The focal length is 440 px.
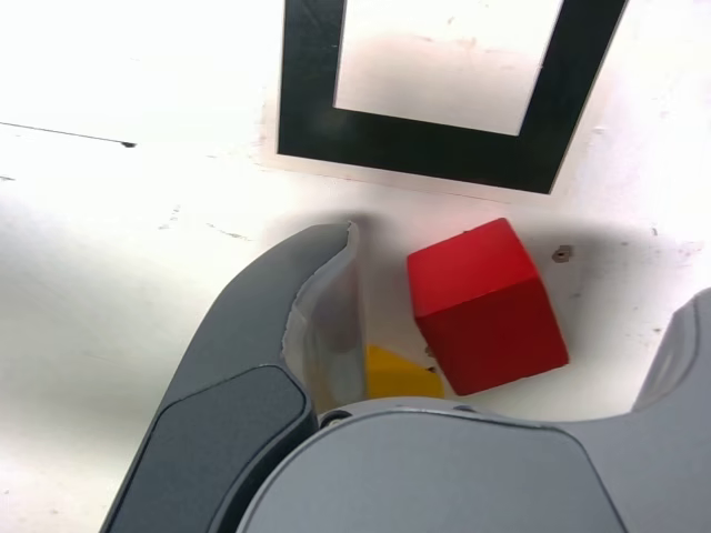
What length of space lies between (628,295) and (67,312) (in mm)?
240

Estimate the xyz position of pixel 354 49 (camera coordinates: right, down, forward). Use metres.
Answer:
(0.001, -0.067, 0.132)

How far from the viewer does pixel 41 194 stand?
162mm

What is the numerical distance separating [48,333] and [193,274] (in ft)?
0.275

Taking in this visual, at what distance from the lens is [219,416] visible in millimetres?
69

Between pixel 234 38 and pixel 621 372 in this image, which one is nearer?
pixel 234 38

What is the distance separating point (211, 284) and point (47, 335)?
89 millimetres

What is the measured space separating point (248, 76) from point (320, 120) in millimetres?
26

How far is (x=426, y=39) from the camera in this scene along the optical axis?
0.425 feet

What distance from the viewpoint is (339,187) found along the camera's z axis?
15.5 cm

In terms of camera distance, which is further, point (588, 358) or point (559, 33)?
point (588, 358)

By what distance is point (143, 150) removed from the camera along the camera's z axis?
152 millimetres

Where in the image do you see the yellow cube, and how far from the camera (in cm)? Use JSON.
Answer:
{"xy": [396, 375], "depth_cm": 19.4}

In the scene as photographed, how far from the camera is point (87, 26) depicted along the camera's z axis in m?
0.132

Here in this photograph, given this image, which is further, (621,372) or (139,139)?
(621,372)

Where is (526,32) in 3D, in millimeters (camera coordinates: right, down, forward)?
(52, -70, 127)

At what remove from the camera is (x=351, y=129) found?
0.145 meters

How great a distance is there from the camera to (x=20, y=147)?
15.3cm

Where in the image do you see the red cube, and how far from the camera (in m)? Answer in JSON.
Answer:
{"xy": [484, 307], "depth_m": 0.130}
